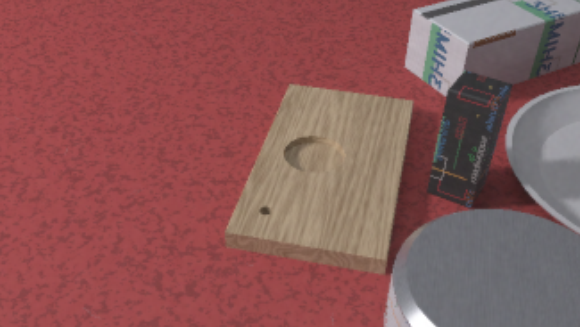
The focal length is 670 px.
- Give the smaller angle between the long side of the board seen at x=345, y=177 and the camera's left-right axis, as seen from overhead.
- 77°
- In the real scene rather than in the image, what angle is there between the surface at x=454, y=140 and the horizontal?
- 90°
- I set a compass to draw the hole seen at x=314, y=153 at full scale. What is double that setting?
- 3 cm
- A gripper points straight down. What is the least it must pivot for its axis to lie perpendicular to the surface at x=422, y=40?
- 90°
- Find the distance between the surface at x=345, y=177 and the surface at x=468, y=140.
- 6 cm
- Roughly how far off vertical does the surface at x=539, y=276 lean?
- 90°
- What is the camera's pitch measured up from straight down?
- 53°
